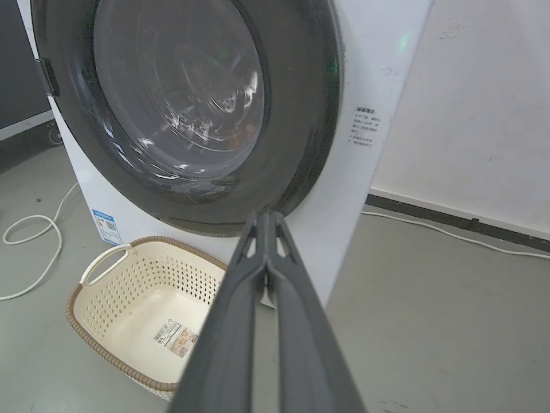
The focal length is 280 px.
The camera sees the surface at (543, 175) at a depth of 78.7 centimeters.
The camera is separated from the surface at (23, 355) by 52.3 centimeters.
The scene depth at the surface at (71, 308) is 45.8 centimeters.
The depth offset of the surface at (423, 202) relative to the surface at (9, 278) is 29.1 centimeters.
Subtracting the depth of the surface at (335, 159) from that of the surface at (475, 112) gives 37.8 centimeters.
